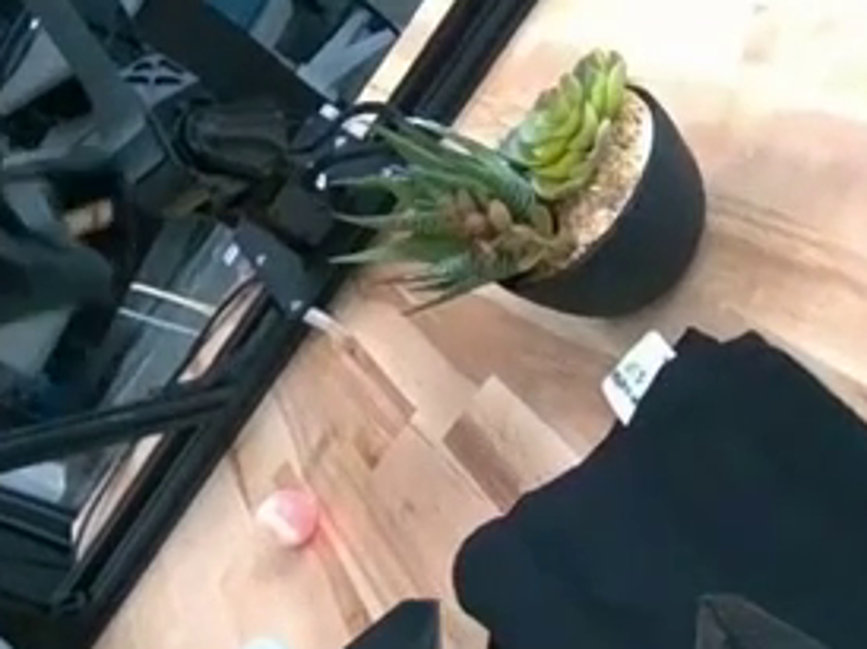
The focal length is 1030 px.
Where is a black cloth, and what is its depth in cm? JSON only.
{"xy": [742, 495], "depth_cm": 36.5}
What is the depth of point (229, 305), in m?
0.819
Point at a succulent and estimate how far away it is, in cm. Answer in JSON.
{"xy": [561, 134], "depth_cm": 42.9}
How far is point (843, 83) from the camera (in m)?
0.431
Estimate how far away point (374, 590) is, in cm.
52.4
